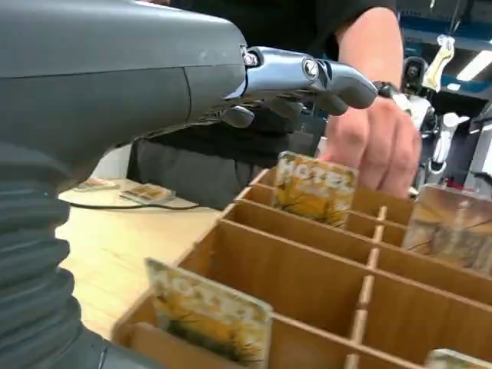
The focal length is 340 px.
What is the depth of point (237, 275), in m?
0.208
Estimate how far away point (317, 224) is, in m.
0.211
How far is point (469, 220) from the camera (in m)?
0.199
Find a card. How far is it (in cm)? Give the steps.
Position in the image: (314, 182)
Endpoints: (275, 179), (352, 199)
Size in the image = sqrt((352 - 275)^2 + (199 - 179)^2) = 80 px
Real size: about 5.1 cm
Distance = focal length * real size / size in the image = 340 * 5.1 / 80 = 21.7 cm
